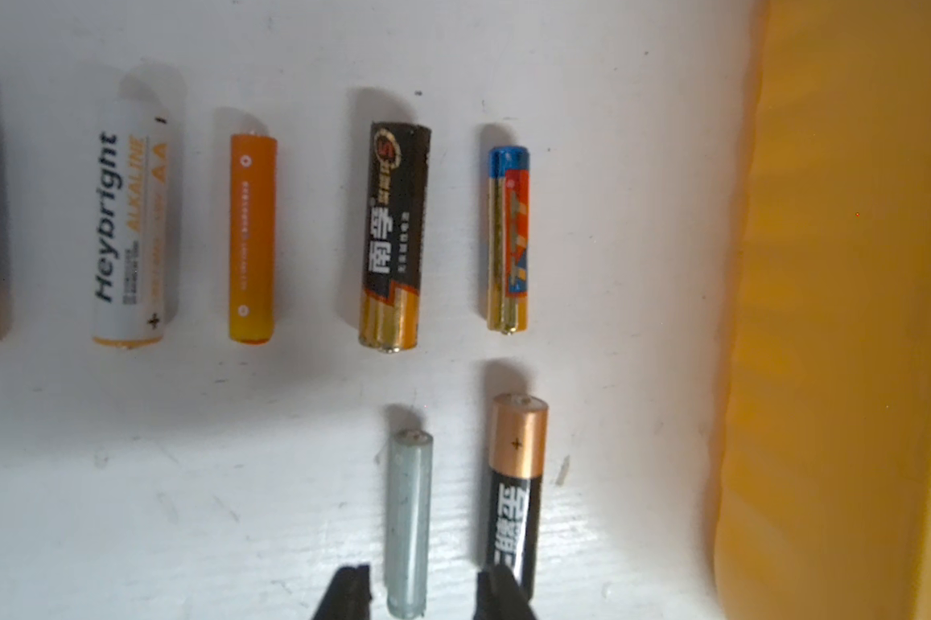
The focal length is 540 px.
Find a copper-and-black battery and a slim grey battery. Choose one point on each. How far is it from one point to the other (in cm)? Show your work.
Copper-and-black battery: pixel (517, 429), depth ≈ 13.1 cm
Slim grey battery: pixel (410, 462), depth ≈ 13.1 cm
Gap in the image plane ≈ 2.7 cm
Depth gap = 13.1 − 13.1 = 0.0 cm
Straight-line distance = √(gap in the image plane² + depth gap²) = √(2.7² + 0.0²) = 2.7 cm
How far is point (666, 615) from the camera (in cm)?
15.8
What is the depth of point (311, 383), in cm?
13.4
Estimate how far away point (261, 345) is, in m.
0.131
